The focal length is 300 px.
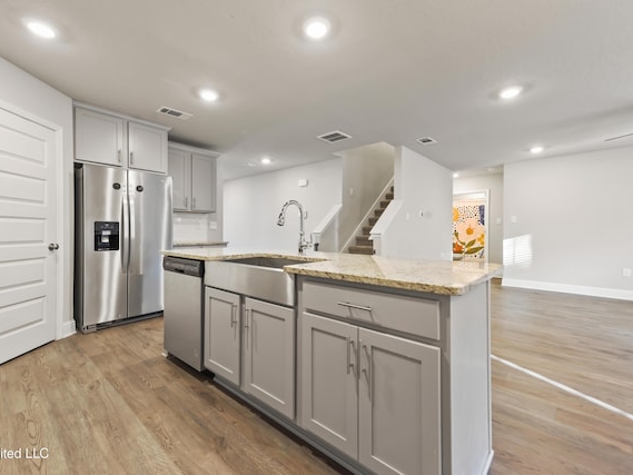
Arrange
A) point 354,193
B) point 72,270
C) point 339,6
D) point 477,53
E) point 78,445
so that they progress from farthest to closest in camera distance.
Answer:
point 354,193 → point 72,270 → point 477,53 → point 339,6 → point 78,445

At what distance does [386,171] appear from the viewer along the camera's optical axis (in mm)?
6504

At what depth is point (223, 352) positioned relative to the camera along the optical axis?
6.29 feet

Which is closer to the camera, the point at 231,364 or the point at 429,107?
the point at 231,364

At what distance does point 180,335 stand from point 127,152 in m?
2.30

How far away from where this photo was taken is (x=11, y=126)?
7.51 feet

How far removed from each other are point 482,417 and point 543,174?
5.76m

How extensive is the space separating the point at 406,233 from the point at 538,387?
2.88m

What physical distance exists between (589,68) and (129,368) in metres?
4.24

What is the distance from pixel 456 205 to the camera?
30.9 feet

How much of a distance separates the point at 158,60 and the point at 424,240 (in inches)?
181

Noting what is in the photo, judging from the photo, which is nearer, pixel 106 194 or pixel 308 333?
pixel 308 333

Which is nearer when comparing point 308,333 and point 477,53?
point 308,333

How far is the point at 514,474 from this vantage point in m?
1.35

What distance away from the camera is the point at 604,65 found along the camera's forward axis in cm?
234

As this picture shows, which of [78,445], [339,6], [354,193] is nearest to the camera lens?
[78,445]

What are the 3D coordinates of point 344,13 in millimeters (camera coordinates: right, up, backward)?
(162, 1327, -1770)

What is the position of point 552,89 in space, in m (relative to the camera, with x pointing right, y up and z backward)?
(2.11, 1.33, -2.74)

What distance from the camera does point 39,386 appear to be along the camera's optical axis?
6.32ft

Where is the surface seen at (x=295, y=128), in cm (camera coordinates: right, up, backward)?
(-27, 137, -374)

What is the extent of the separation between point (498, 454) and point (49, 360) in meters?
3.14

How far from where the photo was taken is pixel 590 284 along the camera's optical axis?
16.8ft

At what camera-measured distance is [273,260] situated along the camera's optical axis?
2.35 m
